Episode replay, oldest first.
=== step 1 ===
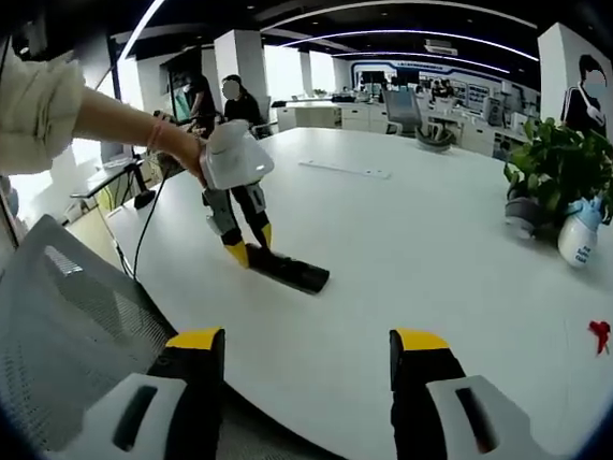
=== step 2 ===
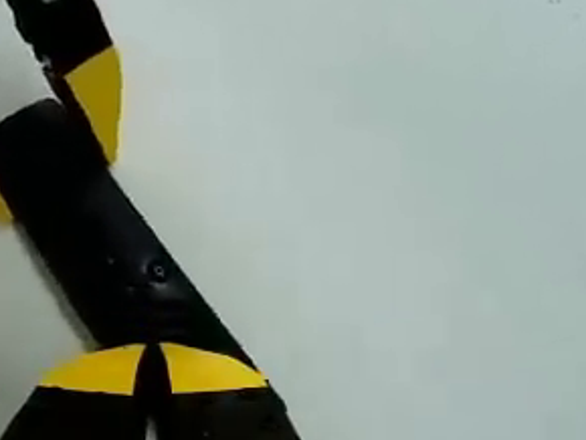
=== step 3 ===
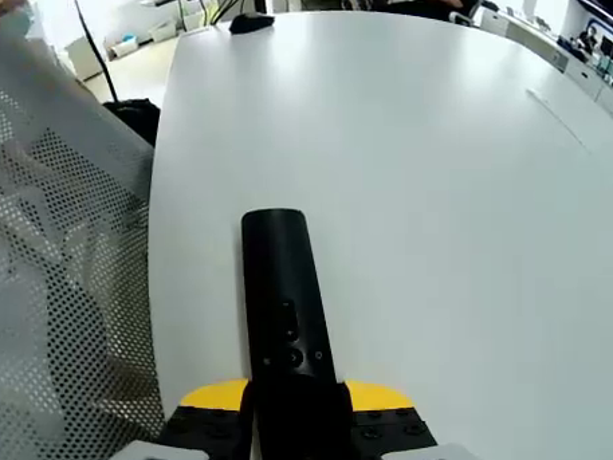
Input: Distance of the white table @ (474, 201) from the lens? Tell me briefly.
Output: About 18 cm.
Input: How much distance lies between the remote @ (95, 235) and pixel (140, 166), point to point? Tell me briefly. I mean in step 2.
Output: My estimate is 4 cm.
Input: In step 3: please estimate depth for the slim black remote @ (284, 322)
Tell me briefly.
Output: About 12 cm from the camera.
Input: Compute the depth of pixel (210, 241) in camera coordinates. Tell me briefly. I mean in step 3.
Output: About 17 cm.
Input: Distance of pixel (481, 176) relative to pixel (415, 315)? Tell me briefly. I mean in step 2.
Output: I get 9 cm.
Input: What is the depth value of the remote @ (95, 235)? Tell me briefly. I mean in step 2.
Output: 13 cm or so.
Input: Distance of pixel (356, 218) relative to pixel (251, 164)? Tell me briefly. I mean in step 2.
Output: I'd say 5 cm.
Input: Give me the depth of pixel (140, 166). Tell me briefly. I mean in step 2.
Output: Pixel (140, 166) sits about 16 cm away.
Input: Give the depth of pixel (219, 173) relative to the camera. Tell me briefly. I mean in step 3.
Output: 20 cm.
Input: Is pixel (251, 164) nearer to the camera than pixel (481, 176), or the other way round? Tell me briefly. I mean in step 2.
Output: Going with pixel (251, 164).
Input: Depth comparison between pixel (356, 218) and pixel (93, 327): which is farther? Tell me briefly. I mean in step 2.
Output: I'd go with pixel (356, 218).
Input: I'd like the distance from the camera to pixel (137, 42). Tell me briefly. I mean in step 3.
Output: Depth: 306 cm.
